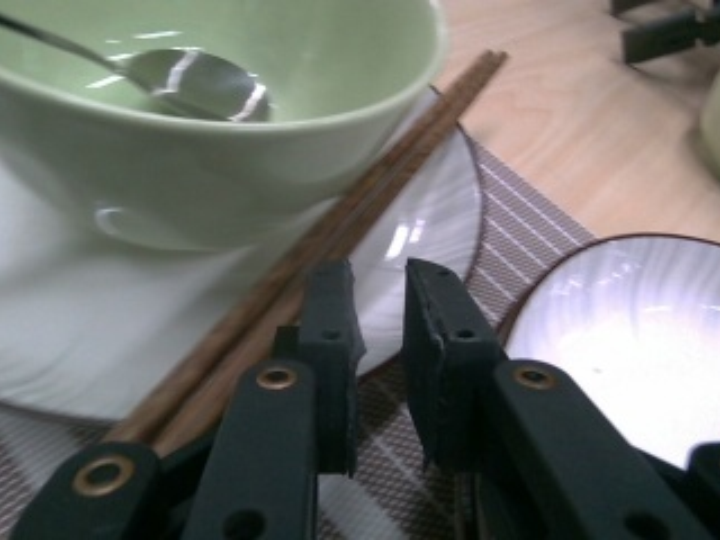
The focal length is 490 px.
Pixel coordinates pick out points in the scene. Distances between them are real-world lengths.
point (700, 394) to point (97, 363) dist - 18.0 cm
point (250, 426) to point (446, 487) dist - 8.9 cm
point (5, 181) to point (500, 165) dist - 19.3 cm
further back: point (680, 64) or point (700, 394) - point (680, 64)
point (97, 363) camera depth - 12.1 cm
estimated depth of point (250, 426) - 6.0 cm
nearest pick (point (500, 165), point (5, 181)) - point (5, 181)
